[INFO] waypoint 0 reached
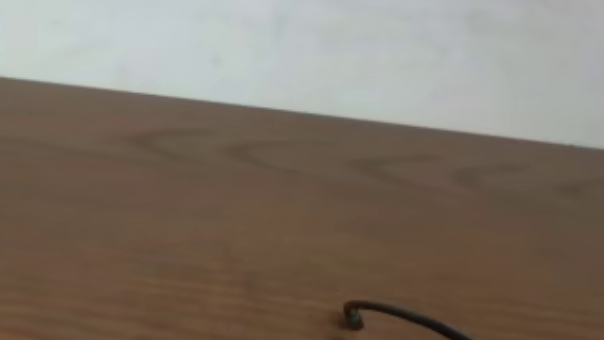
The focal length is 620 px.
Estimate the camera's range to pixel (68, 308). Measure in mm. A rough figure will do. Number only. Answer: 329
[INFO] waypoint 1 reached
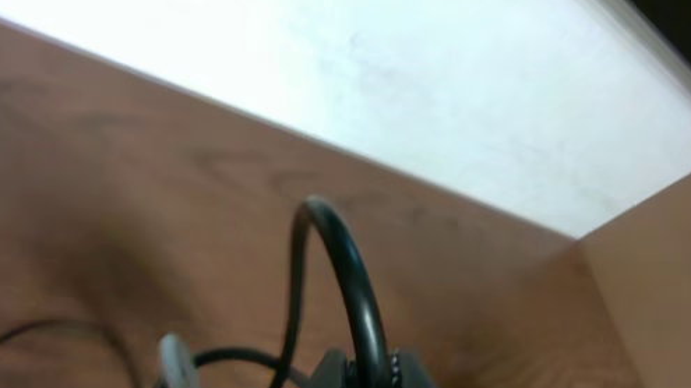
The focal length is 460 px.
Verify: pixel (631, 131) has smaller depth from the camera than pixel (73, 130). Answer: No.
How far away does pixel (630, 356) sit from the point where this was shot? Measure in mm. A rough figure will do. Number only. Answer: 879
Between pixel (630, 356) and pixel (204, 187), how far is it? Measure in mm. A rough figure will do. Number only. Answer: 894
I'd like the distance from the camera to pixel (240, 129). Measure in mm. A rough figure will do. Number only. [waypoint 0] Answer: 572
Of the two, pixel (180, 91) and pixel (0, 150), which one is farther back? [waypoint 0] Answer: pixel (180, 91)
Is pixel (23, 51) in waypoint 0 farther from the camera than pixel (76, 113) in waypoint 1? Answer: Yes.
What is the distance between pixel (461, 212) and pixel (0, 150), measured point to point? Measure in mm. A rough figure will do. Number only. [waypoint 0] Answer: 370
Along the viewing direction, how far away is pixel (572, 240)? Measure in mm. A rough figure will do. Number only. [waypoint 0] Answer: 507
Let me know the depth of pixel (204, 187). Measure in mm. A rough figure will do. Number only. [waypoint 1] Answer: 506
